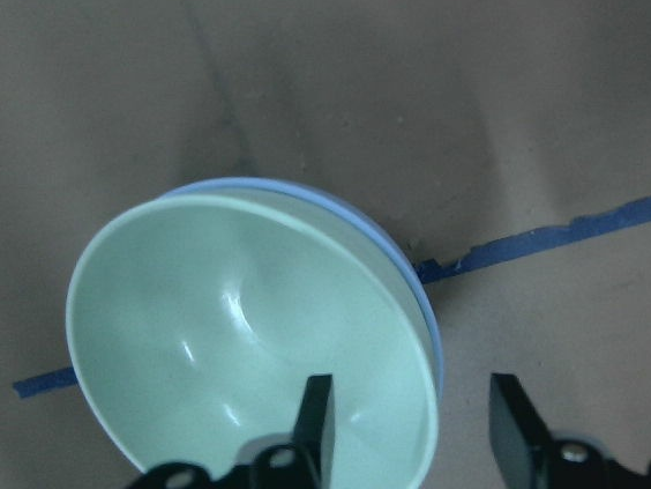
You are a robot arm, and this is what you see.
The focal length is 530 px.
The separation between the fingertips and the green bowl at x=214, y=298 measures 112 mm.
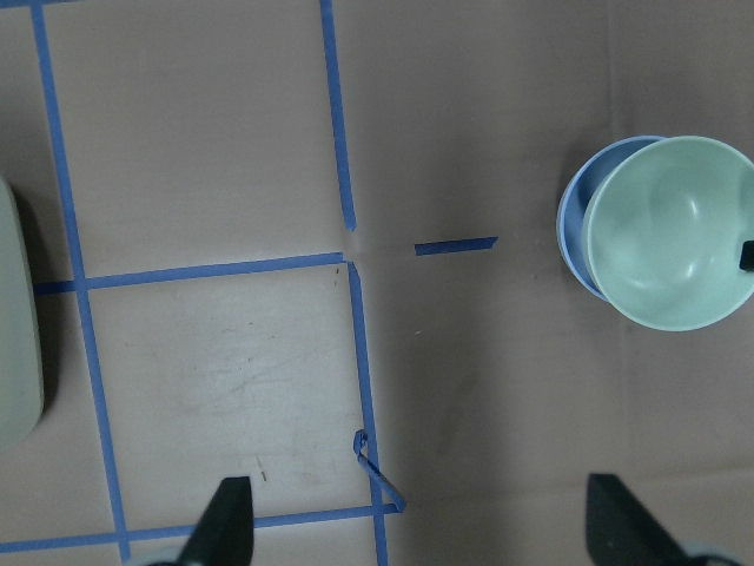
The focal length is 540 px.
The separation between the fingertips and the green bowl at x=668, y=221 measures 403 mm.
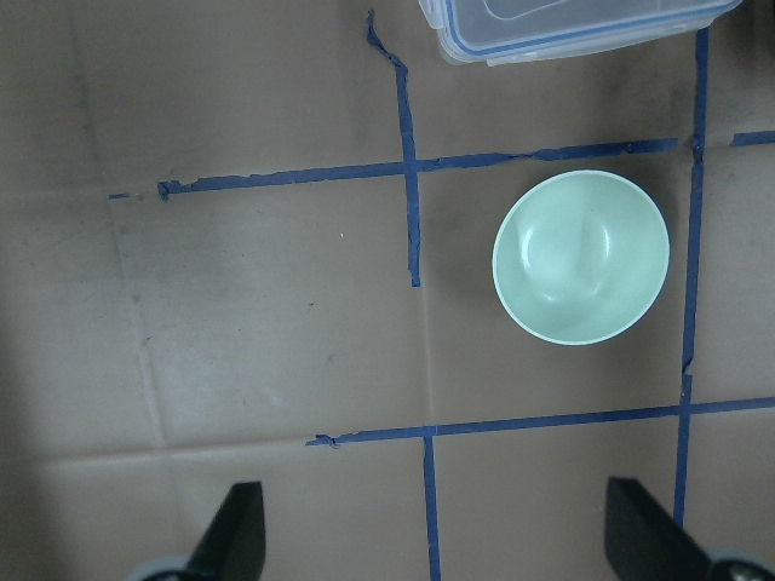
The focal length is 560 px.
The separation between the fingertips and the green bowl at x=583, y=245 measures 360 mm.
